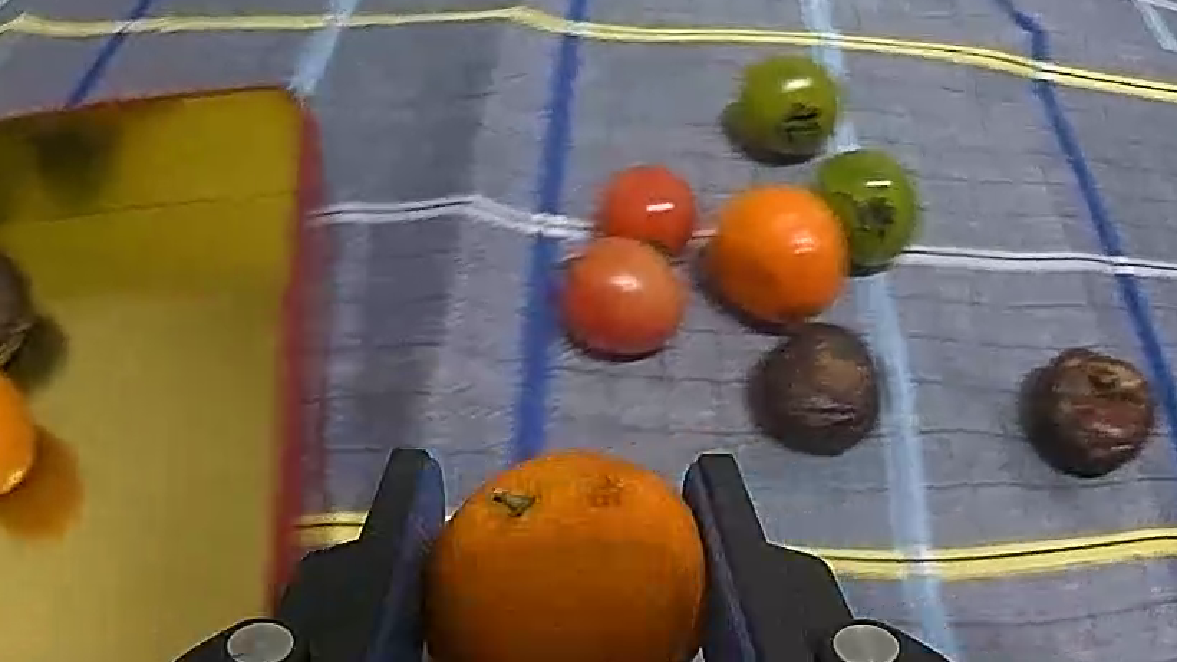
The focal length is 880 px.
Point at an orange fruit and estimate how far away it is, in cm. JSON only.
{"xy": [566, 580], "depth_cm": 9.3}
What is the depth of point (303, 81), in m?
0.33
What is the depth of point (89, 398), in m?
0.23
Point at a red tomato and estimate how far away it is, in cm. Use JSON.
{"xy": [622, 289], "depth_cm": 23.3}
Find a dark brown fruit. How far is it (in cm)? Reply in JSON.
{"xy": [1084, 399], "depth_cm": 21.5}
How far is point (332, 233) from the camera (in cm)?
27.9
